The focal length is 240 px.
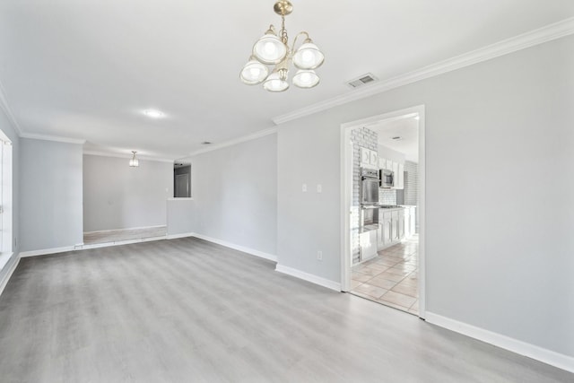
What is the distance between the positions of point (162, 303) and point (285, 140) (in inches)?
115

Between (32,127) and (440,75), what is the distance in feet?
22.2

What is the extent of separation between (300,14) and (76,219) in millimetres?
6686

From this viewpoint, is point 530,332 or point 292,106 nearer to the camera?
point 530,332

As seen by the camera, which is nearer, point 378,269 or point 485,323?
point 485,323

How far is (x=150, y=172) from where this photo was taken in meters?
8.75

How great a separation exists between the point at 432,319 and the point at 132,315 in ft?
10.6

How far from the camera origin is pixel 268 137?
195 inches

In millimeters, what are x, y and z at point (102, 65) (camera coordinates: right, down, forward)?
(-1824, -1252, 2387)

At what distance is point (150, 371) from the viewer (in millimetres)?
1817

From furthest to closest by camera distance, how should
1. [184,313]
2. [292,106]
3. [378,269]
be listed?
[378,269] → [292,106] → [184,313]

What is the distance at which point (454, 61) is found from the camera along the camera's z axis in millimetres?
2322

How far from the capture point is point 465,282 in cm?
230

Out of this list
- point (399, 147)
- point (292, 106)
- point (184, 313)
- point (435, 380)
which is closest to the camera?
point (435, 380)

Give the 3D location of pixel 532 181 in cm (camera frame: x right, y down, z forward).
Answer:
(202, -8, 199)

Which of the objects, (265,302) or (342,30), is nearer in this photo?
(342,30)

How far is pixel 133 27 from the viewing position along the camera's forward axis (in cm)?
185

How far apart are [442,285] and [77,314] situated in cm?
396

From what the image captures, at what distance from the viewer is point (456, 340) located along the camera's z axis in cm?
219

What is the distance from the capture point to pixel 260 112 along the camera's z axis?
3863 millimetres

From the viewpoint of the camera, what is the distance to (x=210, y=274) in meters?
4.05

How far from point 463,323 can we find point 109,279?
15.5 feet

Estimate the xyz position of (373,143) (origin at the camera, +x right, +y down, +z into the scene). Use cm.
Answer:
(184, -101, 512)
